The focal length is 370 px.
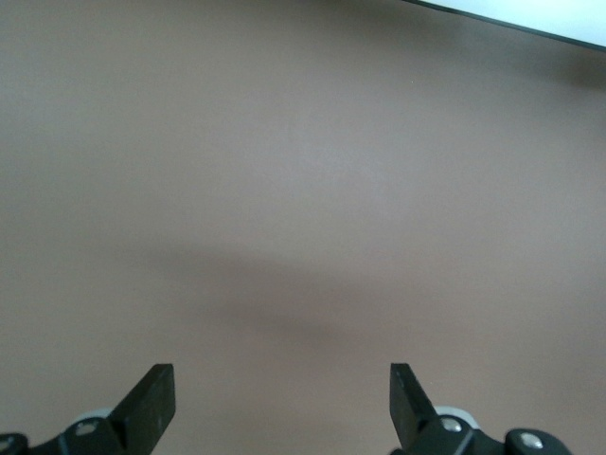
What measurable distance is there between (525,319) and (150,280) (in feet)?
1.857

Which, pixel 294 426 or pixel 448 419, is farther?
pixel 294 426

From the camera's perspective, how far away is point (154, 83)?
0.520 m

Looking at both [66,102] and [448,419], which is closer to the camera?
[448,419]

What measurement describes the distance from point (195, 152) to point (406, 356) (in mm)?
436

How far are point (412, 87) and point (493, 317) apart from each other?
0.362m

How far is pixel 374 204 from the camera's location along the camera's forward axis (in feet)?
1.764

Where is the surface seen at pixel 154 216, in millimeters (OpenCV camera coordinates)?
(-220, -22, 532)

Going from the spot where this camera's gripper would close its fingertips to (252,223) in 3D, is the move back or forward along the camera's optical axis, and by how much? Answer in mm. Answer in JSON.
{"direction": "forward", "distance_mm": 371}

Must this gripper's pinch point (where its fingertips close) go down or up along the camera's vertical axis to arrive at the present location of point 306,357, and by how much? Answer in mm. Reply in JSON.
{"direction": "down", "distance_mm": 127}

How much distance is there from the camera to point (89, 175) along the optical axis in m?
0.526

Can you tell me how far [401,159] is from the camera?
534mm

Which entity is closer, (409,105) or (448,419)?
(448,419)

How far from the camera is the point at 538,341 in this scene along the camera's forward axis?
1.824 feet

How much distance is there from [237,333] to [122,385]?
0.191 meters

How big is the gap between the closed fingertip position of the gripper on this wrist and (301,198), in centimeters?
38.7

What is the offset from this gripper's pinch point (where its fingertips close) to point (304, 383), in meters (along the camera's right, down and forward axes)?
(0.008, 0.167, 0.388)

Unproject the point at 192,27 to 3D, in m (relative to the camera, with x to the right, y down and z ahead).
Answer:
(-0.161, -0.288, 0.516)

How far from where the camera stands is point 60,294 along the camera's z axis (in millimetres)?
537

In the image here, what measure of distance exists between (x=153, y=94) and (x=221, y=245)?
0.235 m

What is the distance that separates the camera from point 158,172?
52.8 centimetres

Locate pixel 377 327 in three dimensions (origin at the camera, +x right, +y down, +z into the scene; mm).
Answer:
(107, 144, 549)

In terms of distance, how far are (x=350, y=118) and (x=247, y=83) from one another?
155 millimetres

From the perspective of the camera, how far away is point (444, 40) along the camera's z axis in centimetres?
52.6

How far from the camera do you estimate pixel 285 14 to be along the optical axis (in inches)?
20.38
